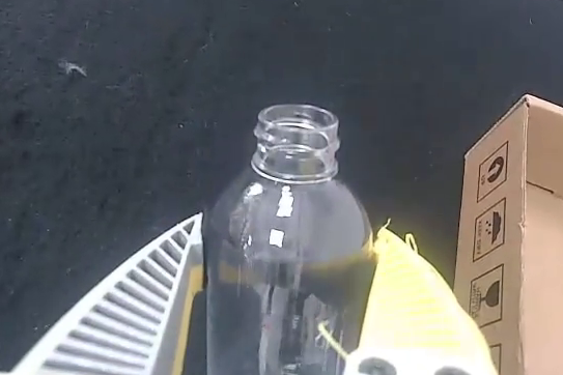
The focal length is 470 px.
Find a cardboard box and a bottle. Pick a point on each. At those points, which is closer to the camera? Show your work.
Cardboard box: at (532, 267), depth ~ 23.4 cm
Bottle: at (290, 260), depth ~ 10.7 cm
Comparison: 10.7 < 23.4
Closer: bottle
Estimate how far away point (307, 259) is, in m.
0.108
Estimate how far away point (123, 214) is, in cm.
21.0
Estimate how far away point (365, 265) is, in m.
0.115
